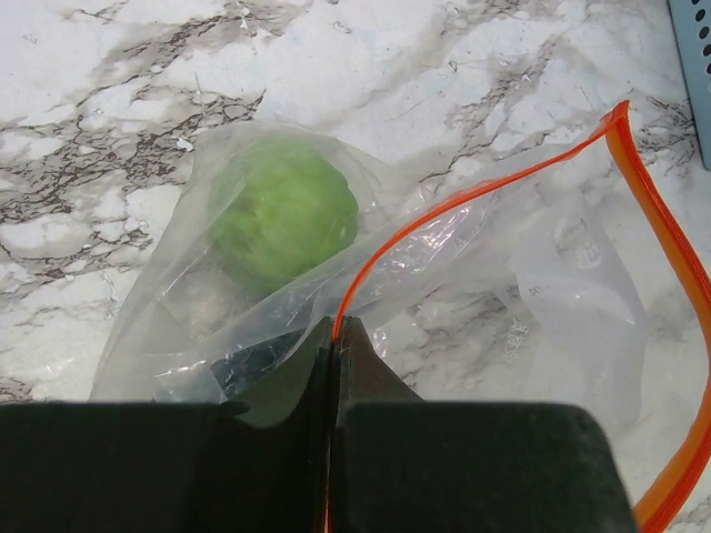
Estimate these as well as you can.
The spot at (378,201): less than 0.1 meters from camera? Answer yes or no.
no

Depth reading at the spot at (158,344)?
~0.219 meters

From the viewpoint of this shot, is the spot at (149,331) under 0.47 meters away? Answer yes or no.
yes

